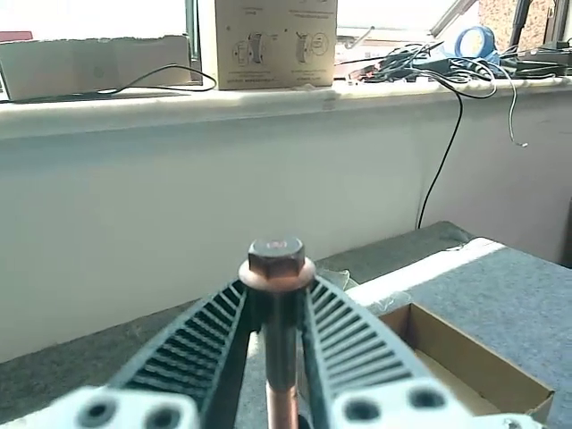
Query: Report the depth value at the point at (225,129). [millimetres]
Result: 503 millimetres.
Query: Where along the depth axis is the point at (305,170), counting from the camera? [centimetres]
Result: 59.0 centimetres.
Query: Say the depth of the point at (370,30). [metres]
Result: 1.182 metres.
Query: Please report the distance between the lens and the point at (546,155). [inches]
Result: 38.1 inches.
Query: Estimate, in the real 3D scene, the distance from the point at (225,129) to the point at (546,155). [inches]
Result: 33.1 inches.
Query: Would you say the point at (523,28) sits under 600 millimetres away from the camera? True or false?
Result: False.
